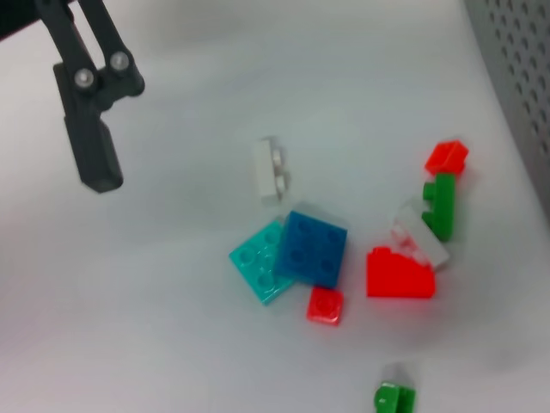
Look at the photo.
Input: Is distance camera to point <481, 120> smaller than 10 cm? Answer yes or no.
Output: No.
Input: What distance separates point <378, 277> from the camera in cm? A rough figure will do. Reply in plain English.
Output: Roughly 25 cm.
Input: Figure out whether point <76, 249> or point <434, 348> is nearer the camera. Reply in plain English.
Output: That's point <434, 348>.
Input: how far away is point <76, 249> from point <434, 348>
(in cm) A rough figure will do. Reply in plain English.
Output: Estimated: 20 cm.
Input: What depth does the camera see point <168, 126> at in cm? A rough figure will do. Reply in plain English.
Output: 31 cm from the camera.
Input: Depth estimate for point <333, 56>, please. (in cm) A rough figure will do. Reply in plain English.
Output: The depth is 31 cm.
